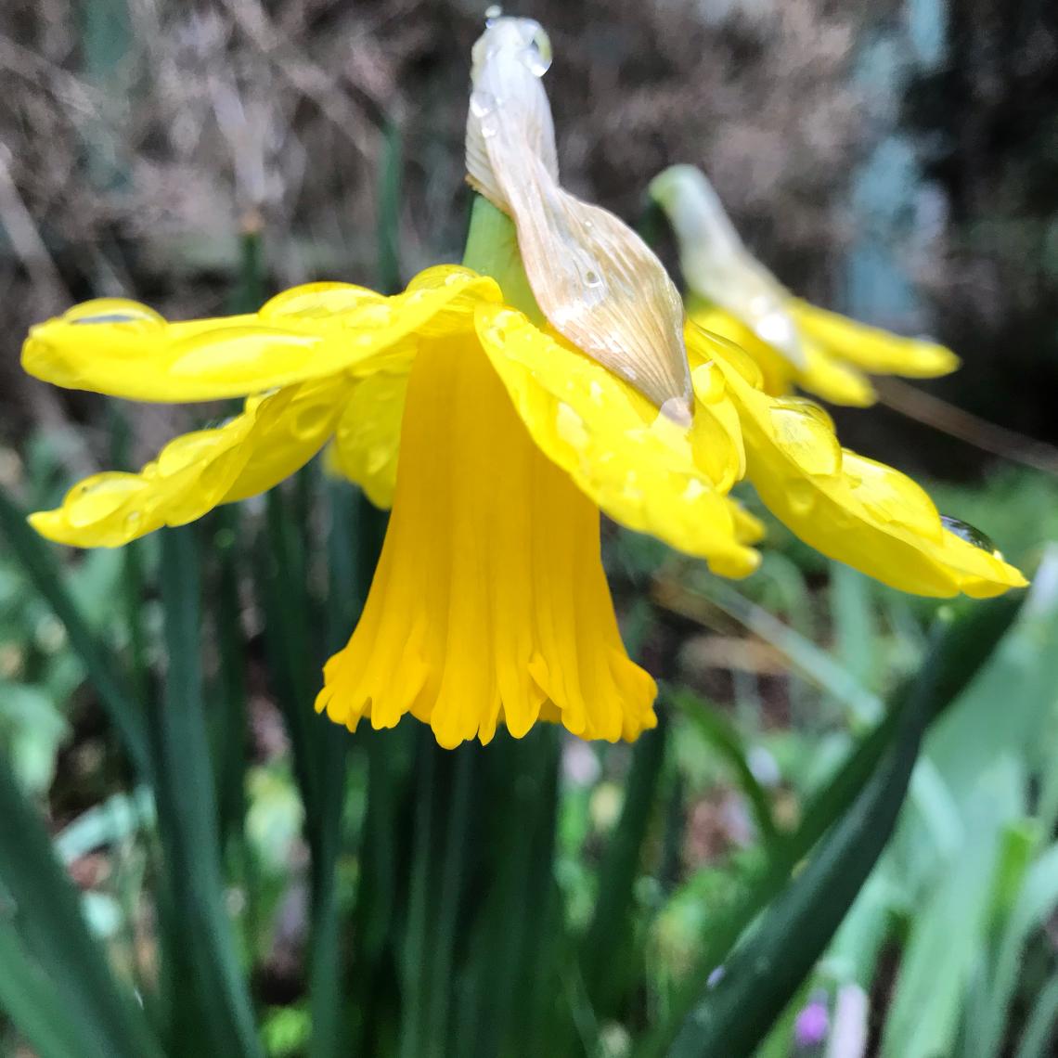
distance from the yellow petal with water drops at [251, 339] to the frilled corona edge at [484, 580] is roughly 1 inch
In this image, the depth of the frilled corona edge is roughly 4 inches.
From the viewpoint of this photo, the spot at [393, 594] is 4 inches away.
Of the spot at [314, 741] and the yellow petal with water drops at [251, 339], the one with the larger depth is the spot at [314, 741].
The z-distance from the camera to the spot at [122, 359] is 3 inches.
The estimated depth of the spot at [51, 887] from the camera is 4 inches.
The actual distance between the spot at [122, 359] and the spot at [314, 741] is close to 2 inches.
